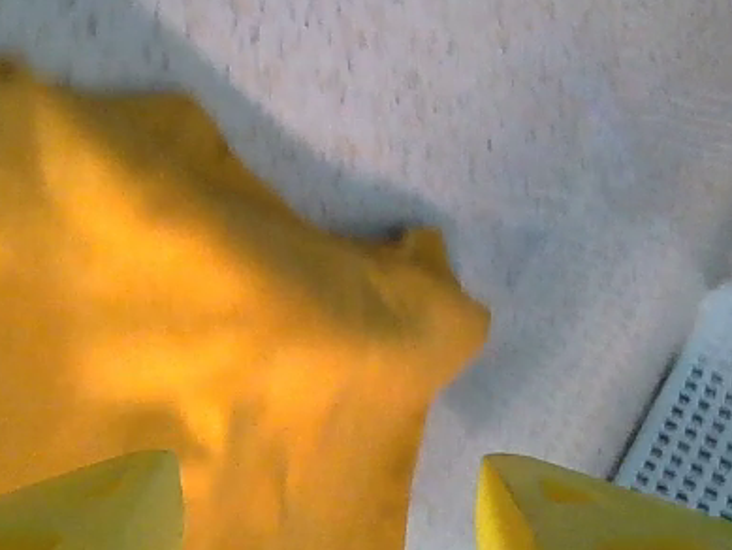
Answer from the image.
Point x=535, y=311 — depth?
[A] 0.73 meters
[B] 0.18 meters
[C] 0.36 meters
C
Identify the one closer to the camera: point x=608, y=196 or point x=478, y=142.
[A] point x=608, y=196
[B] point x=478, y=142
B
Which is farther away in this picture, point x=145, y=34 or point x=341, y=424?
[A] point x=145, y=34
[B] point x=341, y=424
B
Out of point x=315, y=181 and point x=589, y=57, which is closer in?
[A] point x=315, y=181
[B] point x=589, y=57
A
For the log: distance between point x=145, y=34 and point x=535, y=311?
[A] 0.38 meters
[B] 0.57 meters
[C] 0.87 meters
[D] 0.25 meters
D
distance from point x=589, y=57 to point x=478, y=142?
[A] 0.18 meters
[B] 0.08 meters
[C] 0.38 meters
B
